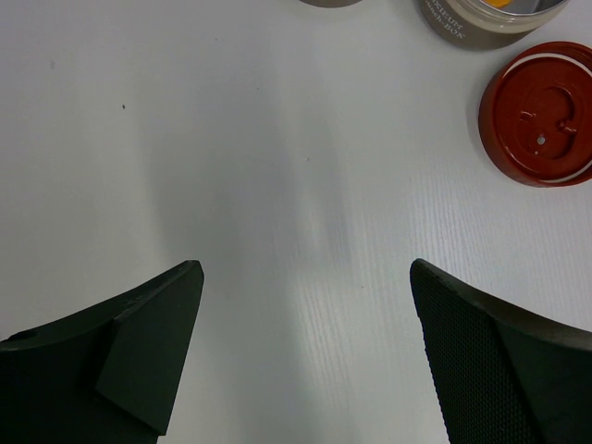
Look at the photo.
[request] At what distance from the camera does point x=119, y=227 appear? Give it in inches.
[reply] ~11.3 inches.
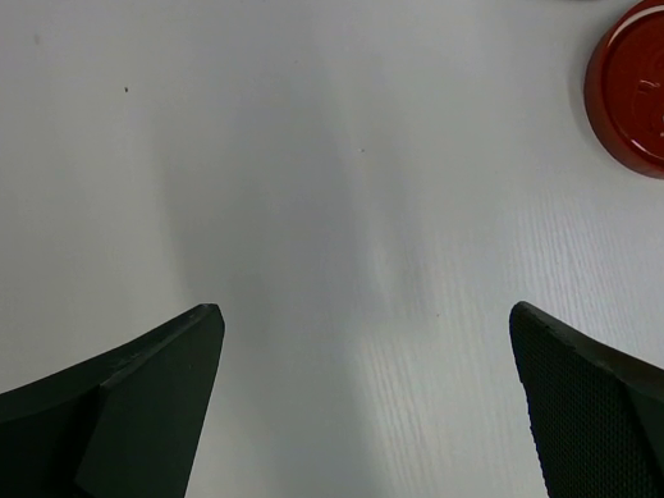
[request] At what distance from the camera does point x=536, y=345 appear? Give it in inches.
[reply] ~4.9 inches.
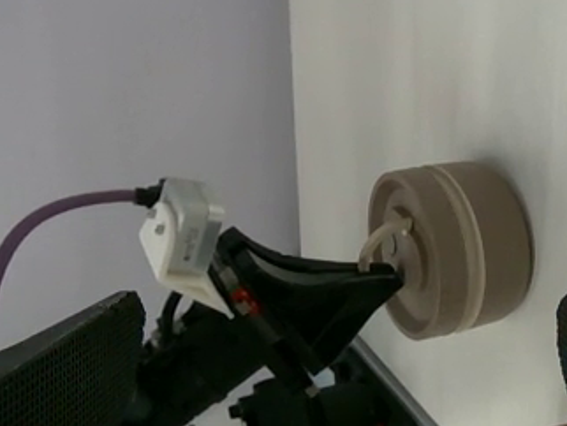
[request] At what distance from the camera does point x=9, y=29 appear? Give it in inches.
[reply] ~31.5 inches.
